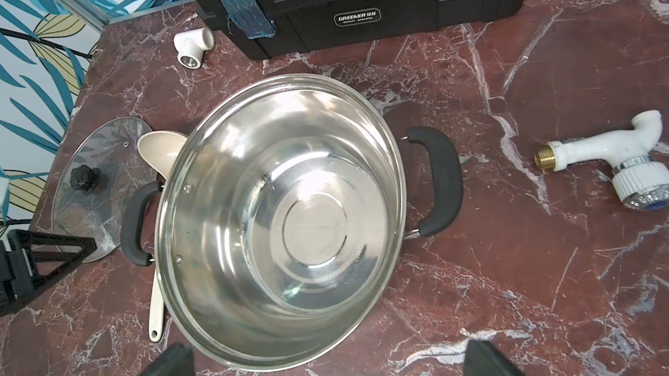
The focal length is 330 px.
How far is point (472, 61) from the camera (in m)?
0.404
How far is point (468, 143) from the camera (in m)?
0.374
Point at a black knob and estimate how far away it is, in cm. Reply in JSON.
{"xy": [86, 176], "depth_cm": 53.3}
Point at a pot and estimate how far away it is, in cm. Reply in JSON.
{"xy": [280, 219], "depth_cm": 42.9}
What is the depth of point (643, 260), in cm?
28.7
